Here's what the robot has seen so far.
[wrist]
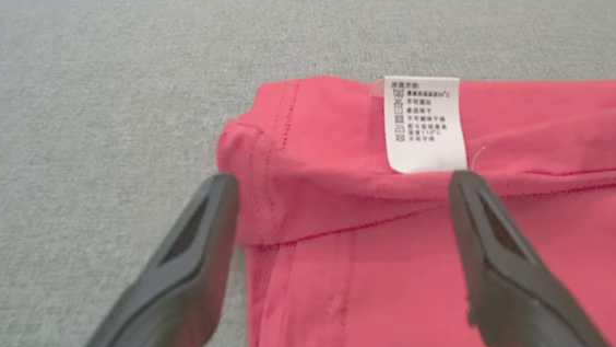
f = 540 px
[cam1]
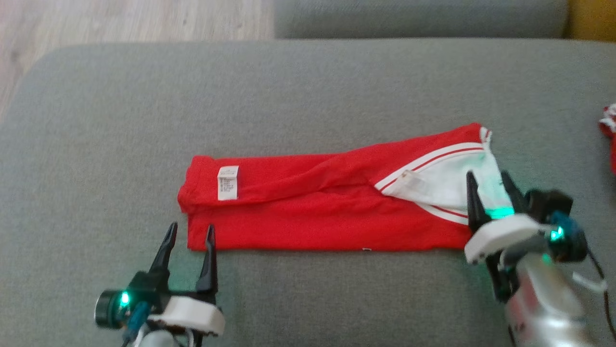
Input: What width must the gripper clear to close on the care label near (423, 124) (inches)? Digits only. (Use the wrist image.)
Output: 1.0
